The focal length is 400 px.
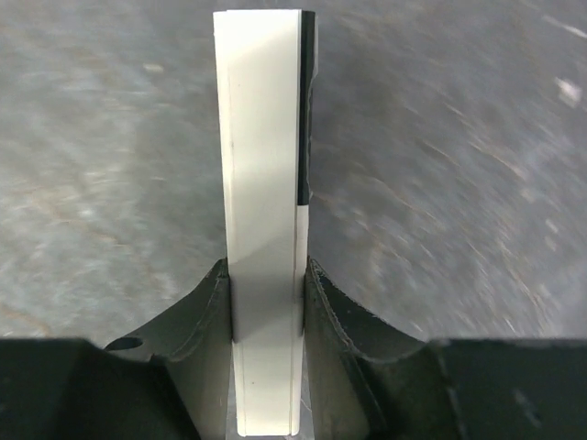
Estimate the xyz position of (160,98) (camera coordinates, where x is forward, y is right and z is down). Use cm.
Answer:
(13.1, -4.5, -4.1)

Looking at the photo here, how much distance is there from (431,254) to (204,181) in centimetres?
11.1

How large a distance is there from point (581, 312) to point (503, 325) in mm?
51

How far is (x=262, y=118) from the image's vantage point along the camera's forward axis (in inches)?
4.16

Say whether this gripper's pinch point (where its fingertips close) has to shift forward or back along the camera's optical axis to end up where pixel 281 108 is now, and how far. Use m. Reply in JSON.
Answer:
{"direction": "back", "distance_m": 0.044}

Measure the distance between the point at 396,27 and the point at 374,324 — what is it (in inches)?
4.26

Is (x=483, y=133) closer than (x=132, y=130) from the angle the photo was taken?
No

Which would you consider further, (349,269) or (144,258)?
(349,269)

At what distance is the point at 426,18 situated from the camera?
143 mm

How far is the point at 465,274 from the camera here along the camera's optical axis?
200 millimetres

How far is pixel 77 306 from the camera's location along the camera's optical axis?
15.5 cm

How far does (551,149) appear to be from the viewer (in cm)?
18.1

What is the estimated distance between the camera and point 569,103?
6.82 inches

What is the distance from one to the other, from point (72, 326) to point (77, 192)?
0.197 ft

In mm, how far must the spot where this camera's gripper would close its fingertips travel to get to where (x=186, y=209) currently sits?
38

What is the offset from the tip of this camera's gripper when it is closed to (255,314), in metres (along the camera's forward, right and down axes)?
(-0.016, -0.003, 0.014)

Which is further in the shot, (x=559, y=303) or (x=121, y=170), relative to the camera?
(x=559, y=303)

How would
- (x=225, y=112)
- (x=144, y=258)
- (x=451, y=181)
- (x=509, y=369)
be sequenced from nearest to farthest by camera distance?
(x=509, y=369) < (x=225, y=112) < (x=144, y=258) < (x=451, y=181)

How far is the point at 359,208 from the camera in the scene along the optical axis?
0.169m

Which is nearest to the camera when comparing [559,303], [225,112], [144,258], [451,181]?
[225,112]

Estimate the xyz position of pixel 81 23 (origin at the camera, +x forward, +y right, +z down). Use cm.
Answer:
(11.7, -6.5, -6.0)

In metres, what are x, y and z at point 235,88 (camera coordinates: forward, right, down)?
(0.102, -0.015, -0.034)

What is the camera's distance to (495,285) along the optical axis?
0.209 m

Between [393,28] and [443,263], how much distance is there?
109 mm

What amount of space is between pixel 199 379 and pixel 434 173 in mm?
137

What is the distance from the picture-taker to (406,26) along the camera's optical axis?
0.142 metres

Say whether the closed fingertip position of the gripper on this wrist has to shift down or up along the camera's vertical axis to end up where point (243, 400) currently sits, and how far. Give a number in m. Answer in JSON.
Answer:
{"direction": "down", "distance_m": 0.050}
